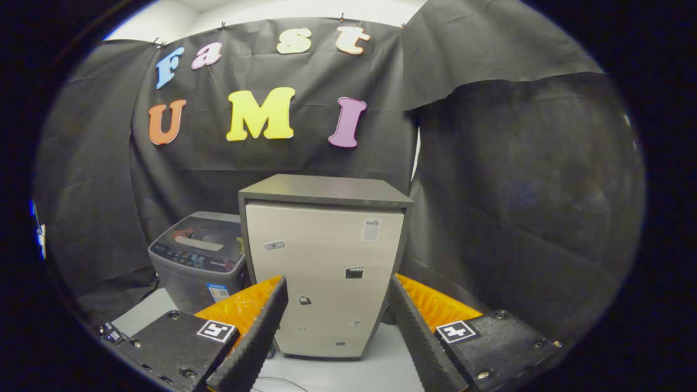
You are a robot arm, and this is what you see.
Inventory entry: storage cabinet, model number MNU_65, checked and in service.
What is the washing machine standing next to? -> A cabinet with a pale door
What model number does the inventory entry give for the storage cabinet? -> MNU_65
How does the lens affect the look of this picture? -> It gives a wide fisheye view with curved edges and black corners.
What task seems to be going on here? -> An open gripper is facing the cabinet, perhaps about to approach it, but the exact task isn't clear.
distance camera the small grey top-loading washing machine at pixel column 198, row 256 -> Approximately 49.8 cm.
